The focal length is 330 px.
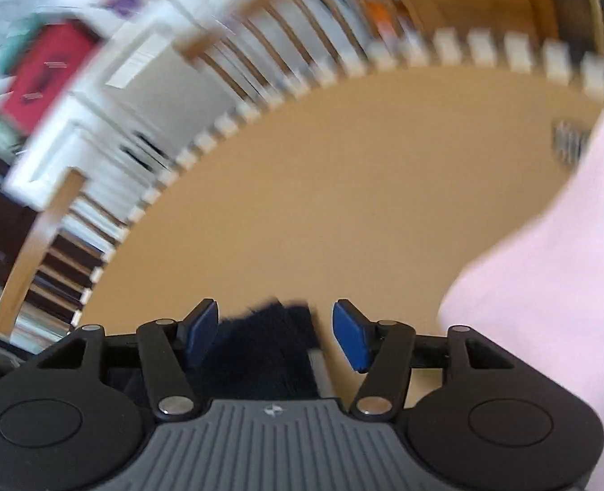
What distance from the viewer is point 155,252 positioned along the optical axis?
0.390 m

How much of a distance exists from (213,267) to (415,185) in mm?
197

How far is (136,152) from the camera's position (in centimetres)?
95.5

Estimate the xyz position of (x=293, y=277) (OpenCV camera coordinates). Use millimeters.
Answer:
(-7, 25, 260)

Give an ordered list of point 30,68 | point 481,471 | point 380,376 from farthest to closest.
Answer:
point 30,68 → point 380,376 → point 481,471

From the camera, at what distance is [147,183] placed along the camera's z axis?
3.390ft

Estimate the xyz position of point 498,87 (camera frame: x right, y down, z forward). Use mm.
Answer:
(173, -132, 230)

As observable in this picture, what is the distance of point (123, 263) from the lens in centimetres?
42.4

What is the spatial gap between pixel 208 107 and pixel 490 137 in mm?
949

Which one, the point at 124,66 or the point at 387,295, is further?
the point at 124,66

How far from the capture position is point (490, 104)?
0.228 metres

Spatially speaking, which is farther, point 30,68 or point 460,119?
point 30,68

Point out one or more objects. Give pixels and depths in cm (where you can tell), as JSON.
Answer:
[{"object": "pale pink folded cloth", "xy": [579, 295]}, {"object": "table", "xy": [332, 187], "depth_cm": 28.2}]

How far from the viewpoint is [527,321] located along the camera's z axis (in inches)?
4.50

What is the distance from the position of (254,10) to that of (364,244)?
50.0cm

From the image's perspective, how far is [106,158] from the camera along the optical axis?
0.920 m

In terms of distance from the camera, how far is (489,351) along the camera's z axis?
0.076 metres

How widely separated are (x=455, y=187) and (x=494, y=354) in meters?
0.169
